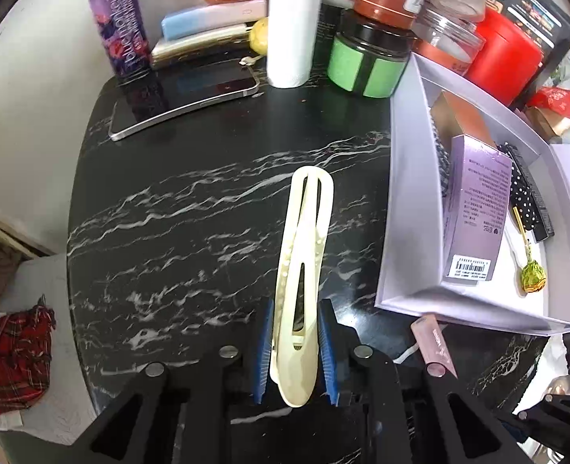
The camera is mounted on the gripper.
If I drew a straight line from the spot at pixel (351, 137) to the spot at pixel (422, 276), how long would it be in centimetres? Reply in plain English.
I'd say 12.9 centimeters.

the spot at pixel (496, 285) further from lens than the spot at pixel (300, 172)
Yes.

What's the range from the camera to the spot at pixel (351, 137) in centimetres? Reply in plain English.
Approximately 17.9 centimeters.

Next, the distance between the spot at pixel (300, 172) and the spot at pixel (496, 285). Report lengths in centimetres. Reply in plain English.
My estimate is 17.5 centimeters.

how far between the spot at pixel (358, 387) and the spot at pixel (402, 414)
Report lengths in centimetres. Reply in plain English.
Best guess: 2.0 centimeters.

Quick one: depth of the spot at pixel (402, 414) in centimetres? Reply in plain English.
I'd estimate 4.5 centimeters.

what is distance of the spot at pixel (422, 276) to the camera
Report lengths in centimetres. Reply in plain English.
About 9.2 centimeters from the camera.

